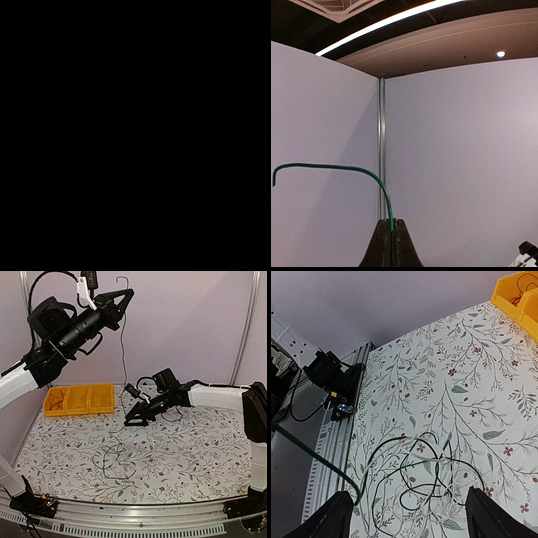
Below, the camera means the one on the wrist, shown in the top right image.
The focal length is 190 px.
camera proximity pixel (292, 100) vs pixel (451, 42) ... pixel (292, 100)
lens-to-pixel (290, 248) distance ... 46.2 cm
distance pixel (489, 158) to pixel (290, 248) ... 76.4 cm
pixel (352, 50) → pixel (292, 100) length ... 275.1 cm
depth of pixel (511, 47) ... 235.1 cm
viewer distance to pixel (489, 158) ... 65.2 cm
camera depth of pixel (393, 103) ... 88.0 cm
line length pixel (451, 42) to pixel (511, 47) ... 95.9 cm
